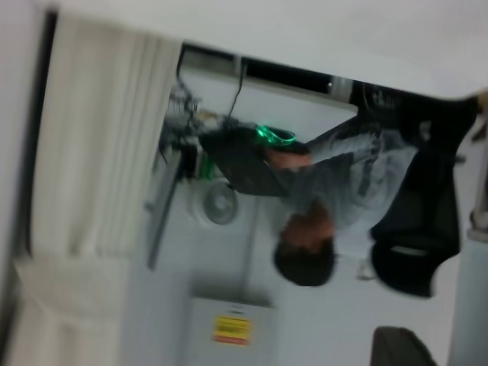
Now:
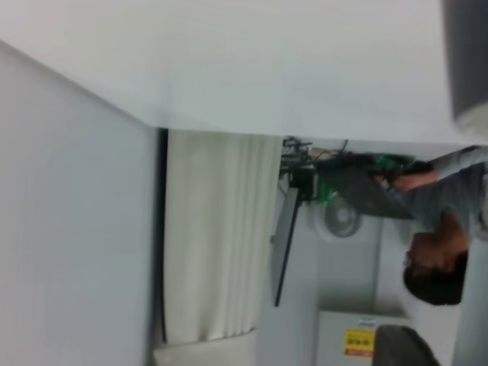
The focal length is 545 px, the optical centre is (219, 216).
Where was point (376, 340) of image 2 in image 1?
on the gripper
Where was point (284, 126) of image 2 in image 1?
[184, 8]
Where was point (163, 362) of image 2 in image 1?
[26, 275]
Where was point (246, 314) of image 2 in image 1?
[123, 233]
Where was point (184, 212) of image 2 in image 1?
[68, 114]
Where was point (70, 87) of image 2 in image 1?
out of view
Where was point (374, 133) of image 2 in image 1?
[269, 31]
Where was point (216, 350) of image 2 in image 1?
[86, 266]
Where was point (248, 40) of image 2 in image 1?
out of view
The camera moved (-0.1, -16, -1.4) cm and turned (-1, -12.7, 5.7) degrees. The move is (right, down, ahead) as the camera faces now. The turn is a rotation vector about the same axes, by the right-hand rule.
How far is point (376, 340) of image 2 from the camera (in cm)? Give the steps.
Same point in image 1: it moves with the camera, so can't triangulate
Depth ≈ 12.3 cm
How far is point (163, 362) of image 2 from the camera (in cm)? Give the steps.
Same point in image 1: (26, 275)
Lens distortion: small
Corrected for the turn = (26, 275) rotated by (1, 12.7, -5.7) degrees = (160, 275)
Parallax in y = 275 - 362 = -87 px
Pixels from centre = 275 - 216 = 59 px
Depth = (focal length · move down - pixels from centre · move ahead) / parallax = (545 · (-16) - 59 · (-1.4)) / (-87) = (-8720 - (-82.6)) / (-87) = -8637.4 / (-87) = 99.3 cm
